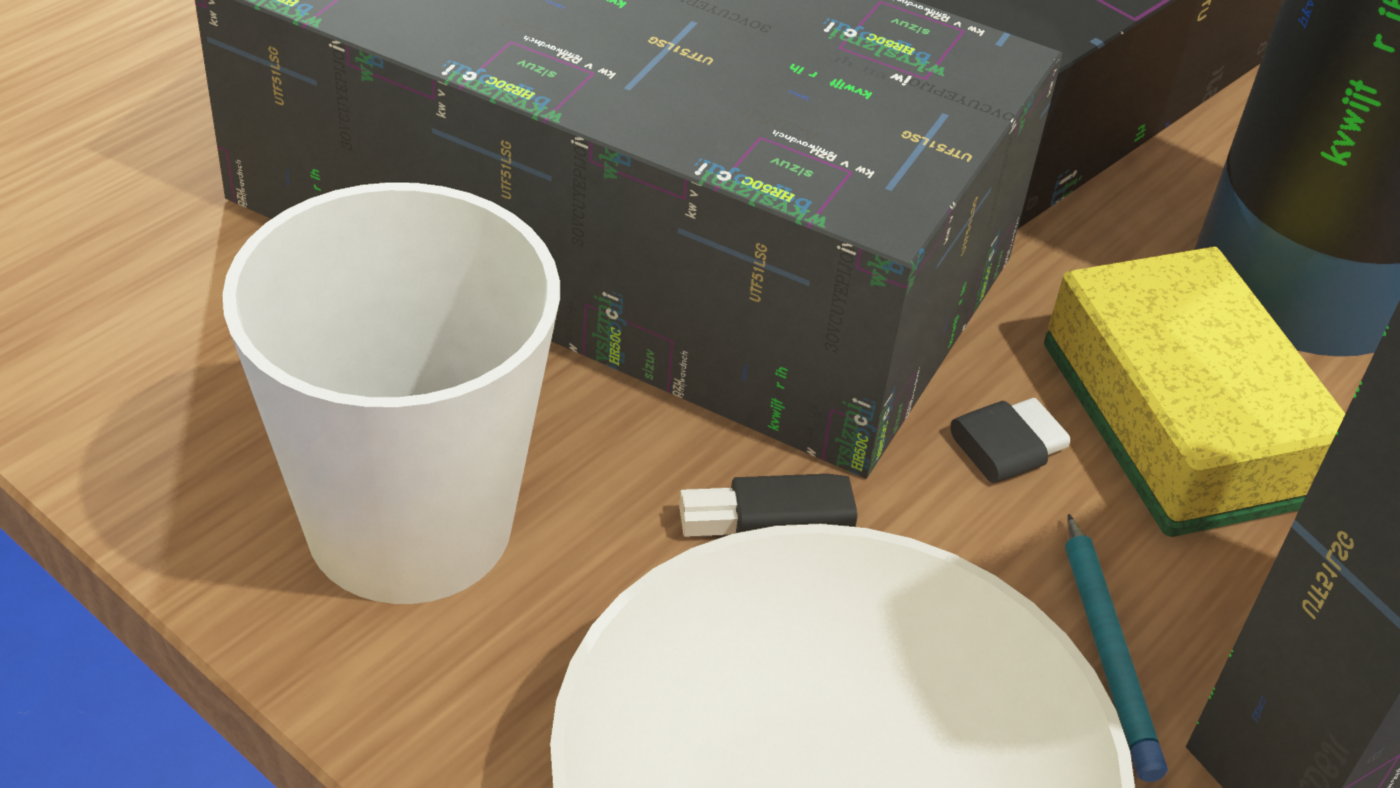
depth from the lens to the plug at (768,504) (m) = 0.495
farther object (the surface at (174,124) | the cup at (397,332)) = surface at (174,124)
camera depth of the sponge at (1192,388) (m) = 0.511
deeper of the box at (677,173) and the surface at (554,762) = box at (677,173)
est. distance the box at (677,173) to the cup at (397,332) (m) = 0.088
